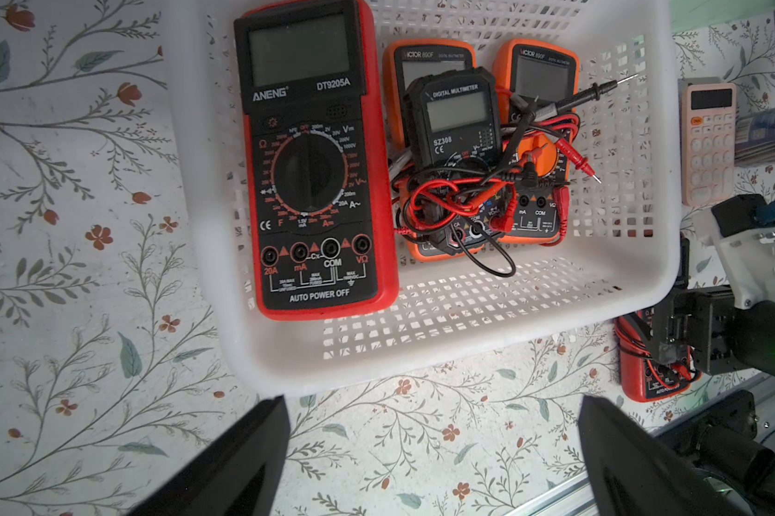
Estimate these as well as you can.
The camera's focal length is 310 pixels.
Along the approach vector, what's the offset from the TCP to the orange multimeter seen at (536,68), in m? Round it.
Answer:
About 0.26 metres.
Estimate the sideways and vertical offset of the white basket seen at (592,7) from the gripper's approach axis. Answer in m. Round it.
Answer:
It's 0.14 metres to the right and 0.13 metres up in the gripper's frame.
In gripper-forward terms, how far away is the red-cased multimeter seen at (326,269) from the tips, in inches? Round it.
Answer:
Around 4 inches forward.
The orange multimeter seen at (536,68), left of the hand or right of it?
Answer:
I'd say right.
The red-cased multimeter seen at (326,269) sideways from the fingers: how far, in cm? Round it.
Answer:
6 centimetres to the left or so.
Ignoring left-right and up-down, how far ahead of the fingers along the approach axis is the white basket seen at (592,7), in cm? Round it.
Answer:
Something like 27 centimetres.
